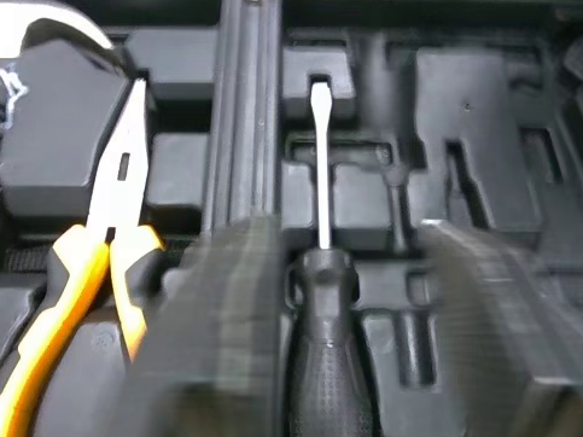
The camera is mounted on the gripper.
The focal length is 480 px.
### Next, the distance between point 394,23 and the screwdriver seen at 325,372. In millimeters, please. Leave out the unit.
161

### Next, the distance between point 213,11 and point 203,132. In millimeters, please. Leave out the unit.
69

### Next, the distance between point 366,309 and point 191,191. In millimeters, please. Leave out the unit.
71

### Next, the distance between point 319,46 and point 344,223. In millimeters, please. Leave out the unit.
84

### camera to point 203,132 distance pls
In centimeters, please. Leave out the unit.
18.8

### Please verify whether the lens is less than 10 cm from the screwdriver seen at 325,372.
no

